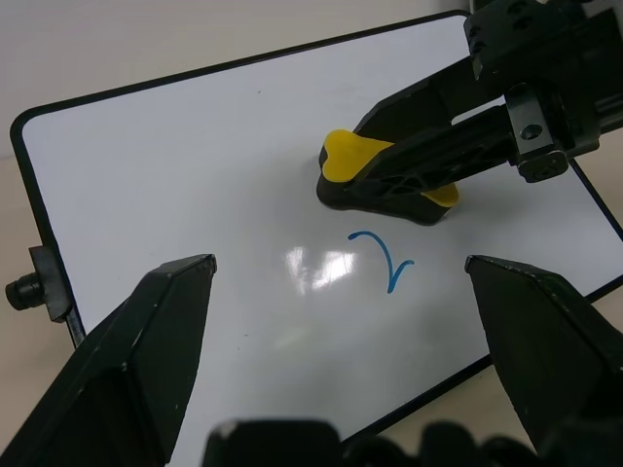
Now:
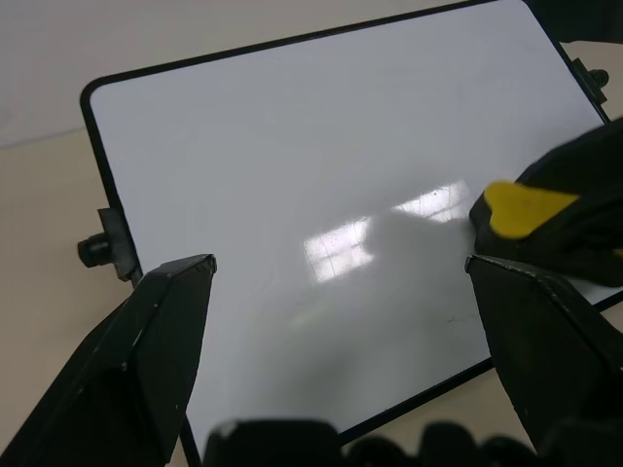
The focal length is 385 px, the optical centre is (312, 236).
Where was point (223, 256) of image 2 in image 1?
hidden
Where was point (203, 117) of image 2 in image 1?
[144, 145]
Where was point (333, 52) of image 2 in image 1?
[279, 74]
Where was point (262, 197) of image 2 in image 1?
[206, 227]
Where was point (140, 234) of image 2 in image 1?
[76, 272]
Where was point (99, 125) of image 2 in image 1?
[32, 157]
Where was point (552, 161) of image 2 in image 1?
moved
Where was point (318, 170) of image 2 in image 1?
[265, 197]
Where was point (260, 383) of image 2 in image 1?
[206, 425]
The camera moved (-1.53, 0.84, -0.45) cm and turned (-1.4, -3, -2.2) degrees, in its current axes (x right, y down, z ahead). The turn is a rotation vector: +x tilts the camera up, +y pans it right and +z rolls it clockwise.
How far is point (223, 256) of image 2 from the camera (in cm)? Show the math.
In image 1: hidden, so can't triangulate
Depth ≈ 17.3 cm
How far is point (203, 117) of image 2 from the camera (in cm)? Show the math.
In image 1: (144, 145)
Lens distortion: small
Without the rotation = (144, 145) rotated by (1.4, 3, 2.2) degrees = (170, 131)
Disparity in x = 170 - 203 = -33 px
Pixels from centre = 170 - 312 = -142 px
Depth = (focal length · move right - pixels from centre · move ahead) / disparity = (385 · (-1.53) - (-142) · (-0.45)) / (-33) = (-589.05 - 63.9) / (-33) = -652.95 / (-33) = 19.8 cm
